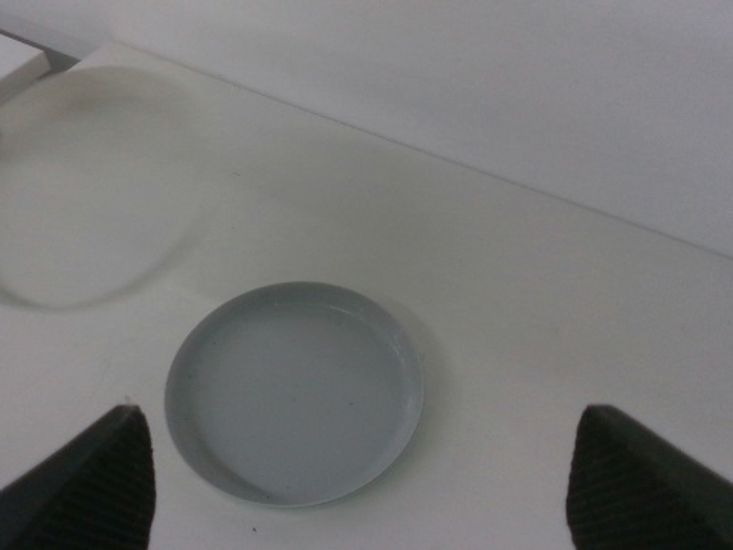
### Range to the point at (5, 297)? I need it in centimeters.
57.4 centimeters.

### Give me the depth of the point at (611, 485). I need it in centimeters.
10.5 centimeters.

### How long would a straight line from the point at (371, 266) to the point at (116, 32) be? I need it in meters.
0.486 meters.

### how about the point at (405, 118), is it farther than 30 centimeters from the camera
Yes.

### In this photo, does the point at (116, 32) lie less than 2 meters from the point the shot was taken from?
Yes.

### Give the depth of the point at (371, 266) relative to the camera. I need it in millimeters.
590 millimeters.

